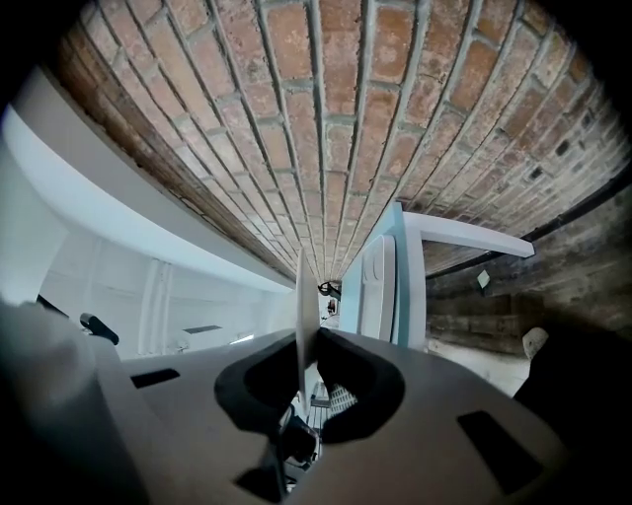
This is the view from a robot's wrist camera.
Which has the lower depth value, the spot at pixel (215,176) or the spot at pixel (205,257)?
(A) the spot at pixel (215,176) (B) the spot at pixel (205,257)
A
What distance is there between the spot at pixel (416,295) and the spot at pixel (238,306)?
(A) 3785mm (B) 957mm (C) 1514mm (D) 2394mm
A
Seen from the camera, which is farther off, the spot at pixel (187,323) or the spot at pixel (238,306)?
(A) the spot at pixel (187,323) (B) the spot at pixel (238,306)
B
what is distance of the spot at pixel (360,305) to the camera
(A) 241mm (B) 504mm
B
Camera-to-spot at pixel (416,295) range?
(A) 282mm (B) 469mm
A
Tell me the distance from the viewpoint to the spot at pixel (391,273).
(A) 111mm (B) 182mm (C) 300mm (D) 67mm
C
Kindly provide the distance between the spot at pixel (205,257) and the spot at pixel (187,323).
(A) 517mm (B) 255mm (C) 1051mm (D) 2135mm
D
